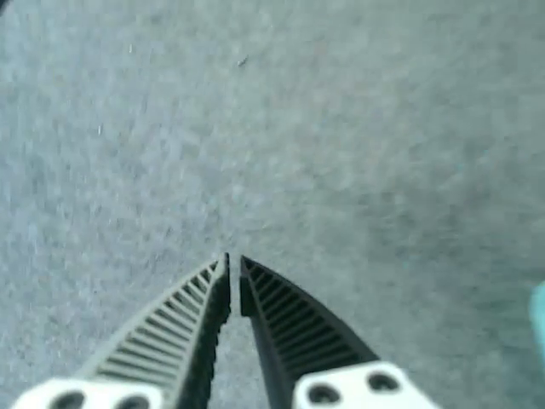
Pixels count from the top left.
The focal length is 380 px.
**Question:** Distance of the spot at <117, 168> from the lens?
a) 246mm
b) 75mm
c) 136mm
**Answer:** a)

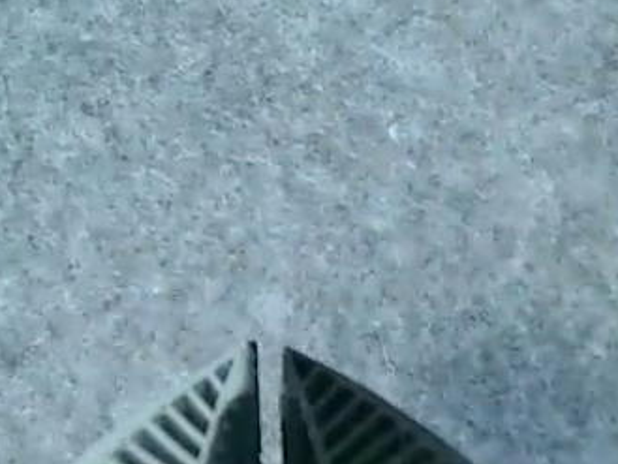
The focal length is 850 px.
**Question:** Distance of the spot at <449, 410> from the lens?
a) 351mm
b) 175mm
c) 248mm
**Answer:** b)

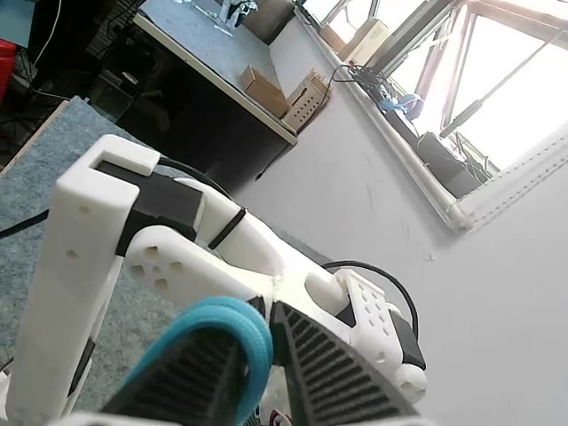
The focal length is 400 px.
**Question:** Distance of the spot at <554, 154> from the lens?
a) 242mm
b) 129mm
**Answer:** a)

